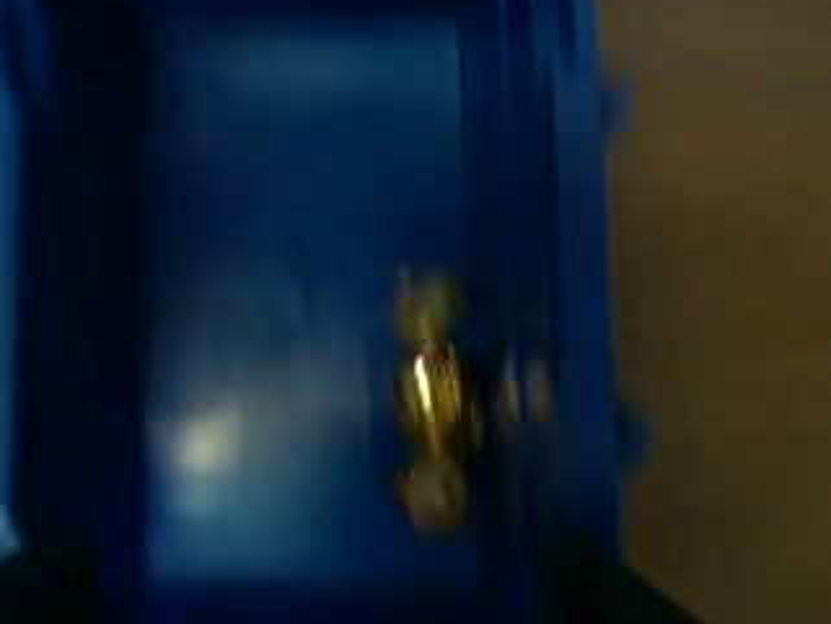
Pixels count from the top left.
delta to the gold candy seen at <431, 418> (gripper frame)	Right by 0.022m, down by 0.045m, forward by 0.080m.
